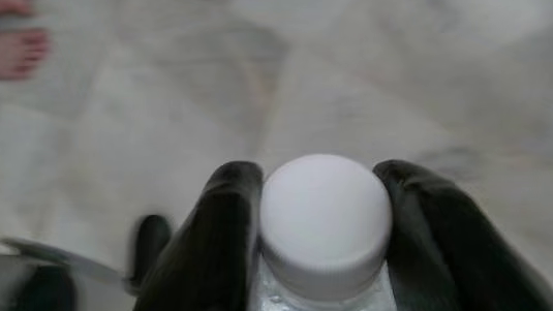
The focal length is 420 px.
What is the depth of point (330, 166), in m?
0.091
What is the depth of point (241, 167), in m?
0.088
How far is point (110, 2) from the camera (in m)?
0.795
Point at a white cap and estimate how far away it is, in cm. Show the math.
Location: (326, 210)
Edges: (326, 155), (326, 300)
Apparent size = 300 - 155 = 145 px
Actual size: about 3.0 cm
Depth = focal length * actual size / apparent size = 420 * 3.0 / 145 = 8.7 cm
